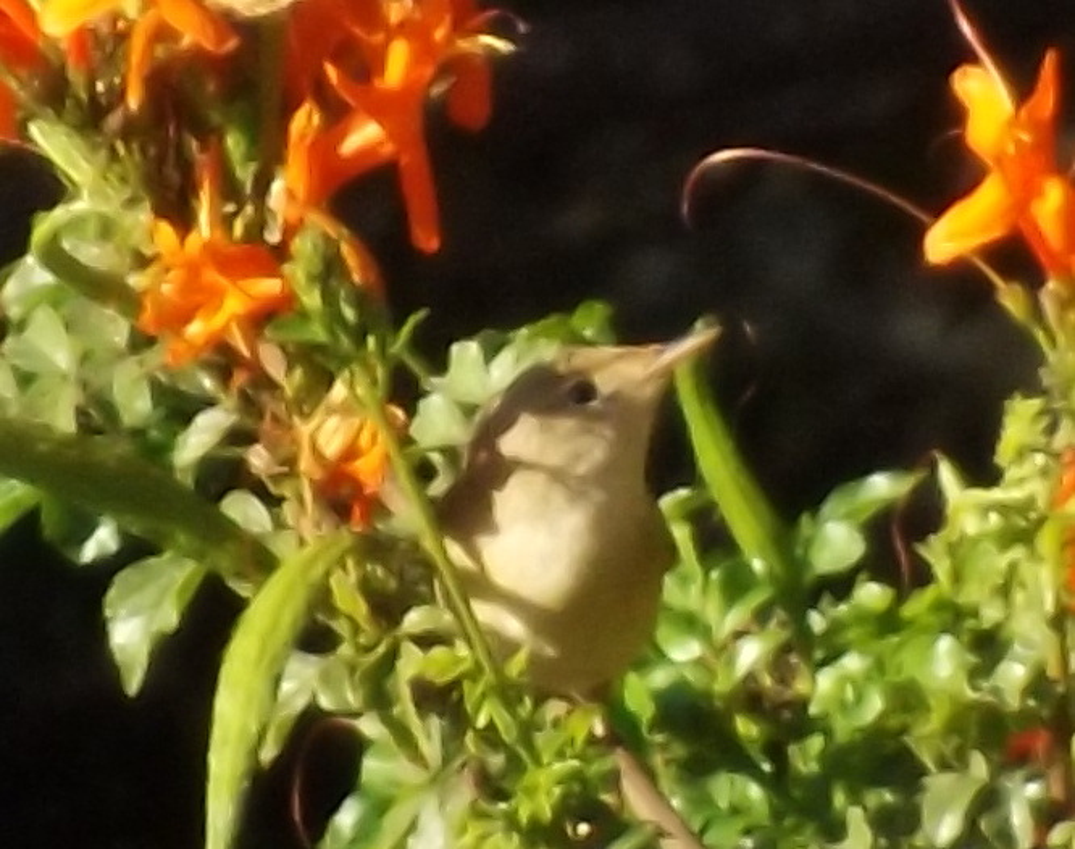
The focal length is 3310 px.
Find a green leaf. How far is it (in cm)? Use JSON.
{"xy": [733, 481], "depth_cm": 70.3}
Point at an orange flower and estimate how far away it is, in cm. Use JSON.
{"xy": [209, 284], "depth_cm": 56.3}
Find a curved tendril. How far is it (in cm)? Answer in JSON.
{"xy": [828, 173], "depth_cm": 68.8}
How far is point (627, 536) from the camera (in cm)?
66.3
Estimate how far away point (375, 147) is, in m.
0.589
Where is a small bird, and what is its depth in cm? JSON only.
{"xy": [568, 514], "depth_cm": 65.8}
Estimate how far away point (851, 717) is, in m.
0.670
